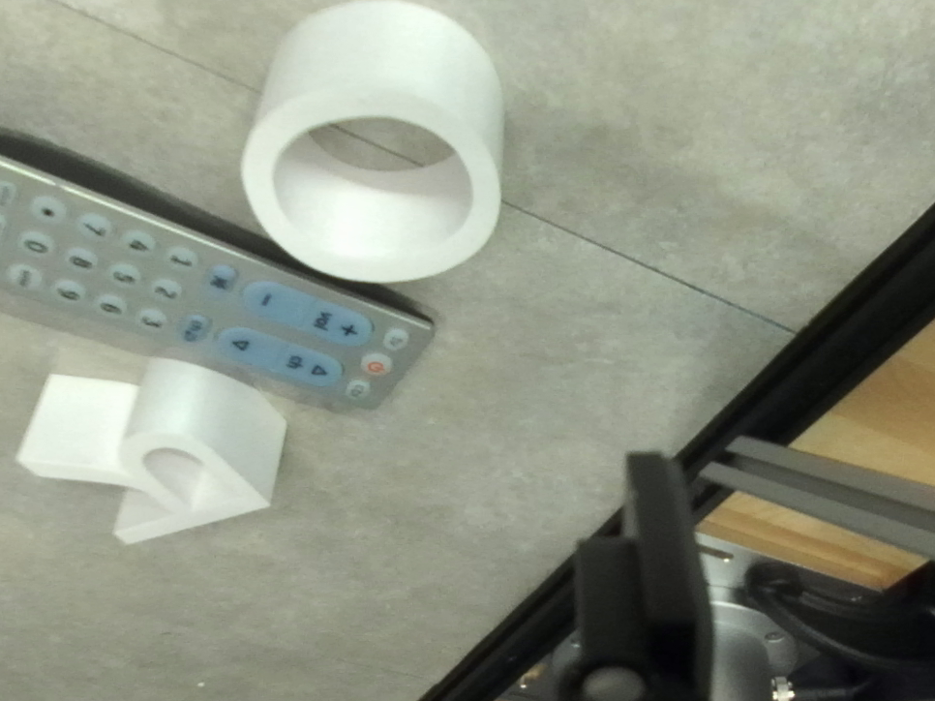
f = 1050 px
The white tape roll at 374,60 measures 6.2 cm across.
From the lens, the remote at 128,267 is about 30.7 cm away.
Of the white bracket at 180,434 and the white tape roll at 374,60, nearest the camera position is the white tape roll.
The actual distance between the white tape roll at 374,60 and the remote at 128,267 is close to 10.7 cm.
